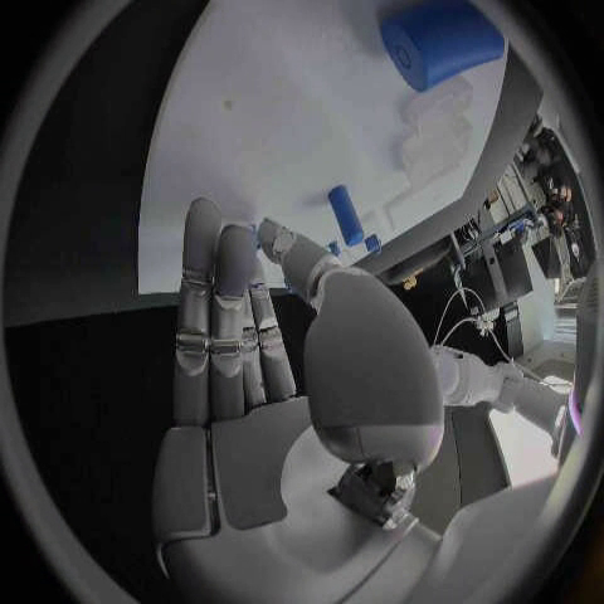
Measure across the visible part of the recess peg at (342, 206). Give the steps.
Actual size ~ 4.1 cm
Edge pixels: (335, 186), (357, 244)
Size in the image = sqrt((357 - 335)**2 + (244 - 186)**2) = 62 px
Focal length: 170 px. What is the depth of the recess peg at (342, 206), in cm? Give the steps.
Distance = focal length * actual size / size in the image = 170 * 4.1 / 62 = 11.2 cm
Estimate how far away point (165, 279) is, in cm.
14.7
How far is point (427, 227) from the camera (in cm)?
32.6
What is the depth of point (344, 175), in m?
0.12
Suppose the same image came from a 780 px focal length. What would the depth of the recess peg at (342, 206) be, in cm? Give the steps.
Distance = focal length * actual size / size in the image = 780 * 4.1 / 62 = 51.6 cm
